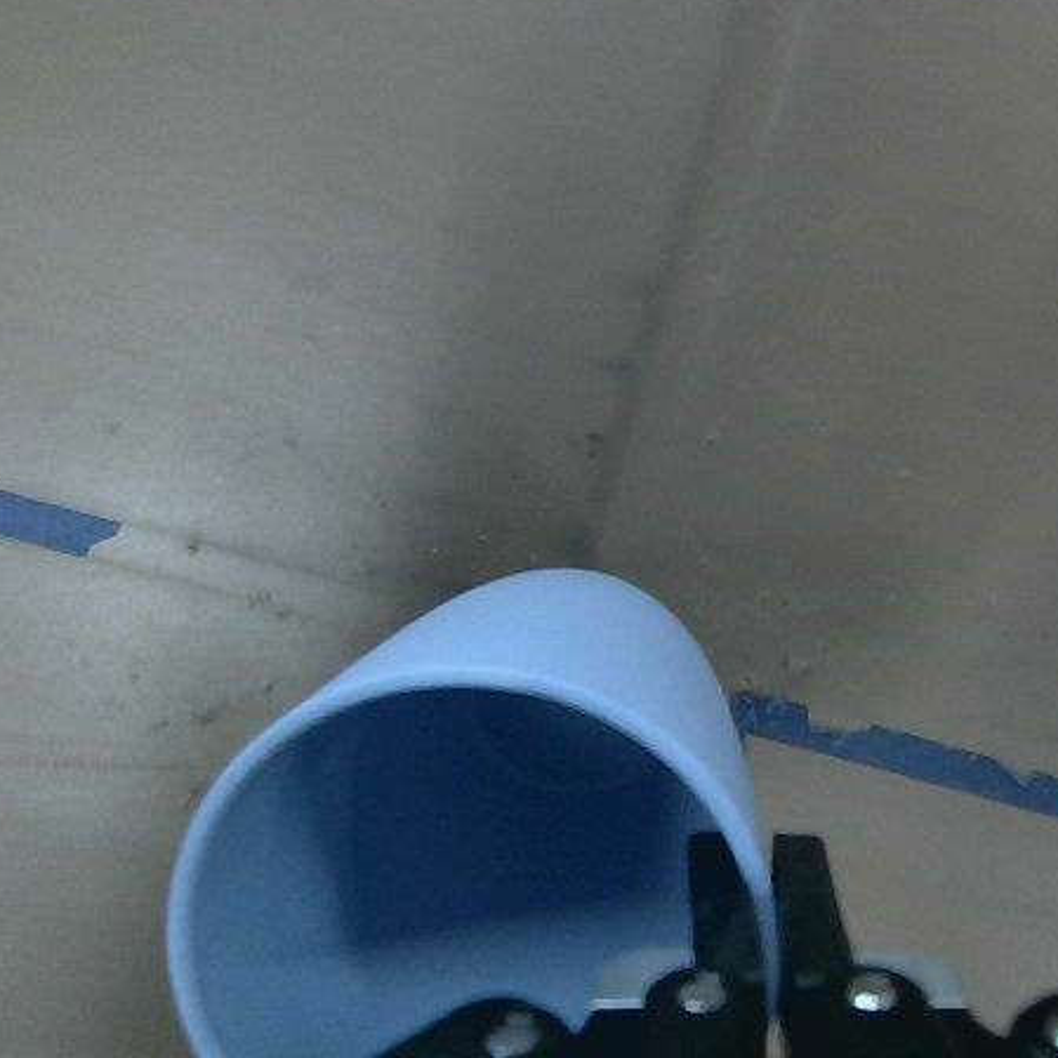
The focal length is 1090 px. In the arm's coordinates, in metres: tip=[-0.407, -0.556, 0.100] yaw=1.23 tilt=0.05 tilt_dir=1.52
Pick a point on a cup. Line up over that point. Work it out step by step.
Cup: at (460, 828)
Spot straight below the gripper: (716, 700)
Gap right in the picture ≈ -0.055 m
Gap up in the picture ≈ -0.015 m
Picture right, in the arm's axes = (cos(yaw), sin(yaw)) = (cos(1.23), sin(1.23)) = (0.334, 0.942)
Picture up, in the arm's axes = (-sin(yaw), cos(yaw)) = (-0.942, 0.334)
Move = gap right × picture right + gap up × picture up = -0.055 × (0.334, 0.942) + (-0.015) × (-0.942, 0.334) = (-0.004, -0.057) m
Target = tip + move = (-0.407, -0.556) + (-0.004, -0.057) = (-0.411, -0.613) m
Length of the move = √((-0.004)² + (-0.057)²) = 0.057 m
Lined up to begin with (within 0.02 m)? 0.057 ≥ 0.02, so no
